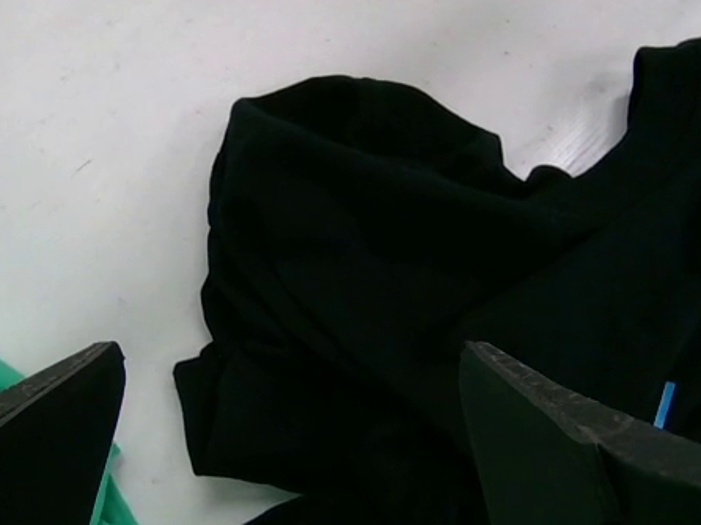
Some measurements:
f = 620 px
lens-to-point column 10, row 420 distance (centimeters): 9.2
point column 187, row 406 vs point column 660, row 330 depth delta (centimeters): 4.0
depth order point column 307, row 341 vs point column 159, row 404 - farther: point column 159, row 404
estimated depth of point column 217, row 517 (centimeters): 26.7
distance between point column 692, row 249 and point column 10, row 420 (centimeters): 23.8
